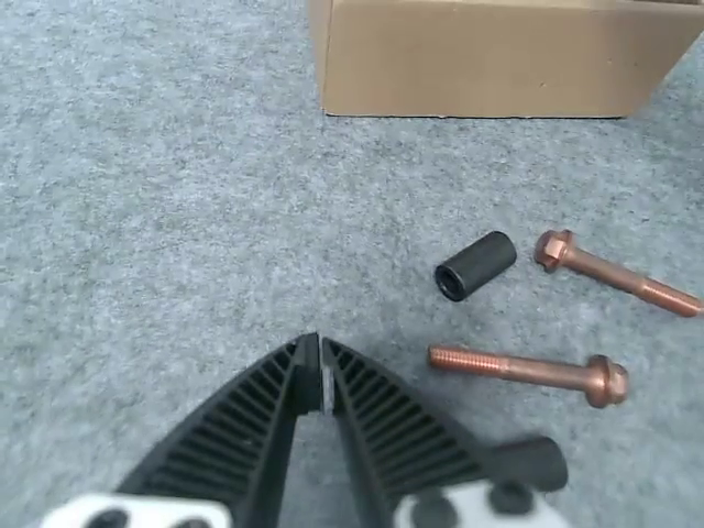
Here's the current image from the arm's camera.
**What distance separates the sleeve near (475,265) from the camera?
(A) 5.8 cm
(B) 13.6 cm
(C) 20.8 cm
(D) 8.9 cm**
(C) 20.8 cm

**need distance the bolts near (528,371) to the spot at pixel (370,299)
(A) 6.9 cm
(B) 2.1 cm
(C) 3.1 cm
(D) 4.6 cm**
(A) 6.9 cm

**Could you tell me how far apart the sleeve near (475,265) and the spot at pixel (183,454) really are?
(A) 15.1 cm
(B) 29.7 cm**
(A) 15.1 cm

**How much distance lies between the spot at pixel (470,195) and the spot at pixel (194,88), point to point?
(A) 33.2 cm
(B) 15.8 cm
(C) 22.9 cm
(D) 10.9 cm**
(B) 15.8 cm

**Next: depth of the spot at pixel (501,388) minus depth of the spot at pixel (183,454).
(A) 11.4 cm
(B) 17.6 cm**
(A) 11.4 cm

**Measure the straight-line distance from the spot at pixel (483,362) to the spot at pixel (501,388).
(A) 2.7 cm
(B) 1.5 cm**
(B) 1.5 cm

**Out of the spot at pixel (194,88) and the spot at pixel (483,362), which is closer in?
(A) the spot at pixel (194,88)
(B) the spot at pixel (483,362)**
(B) the spot at pixel (483,362)

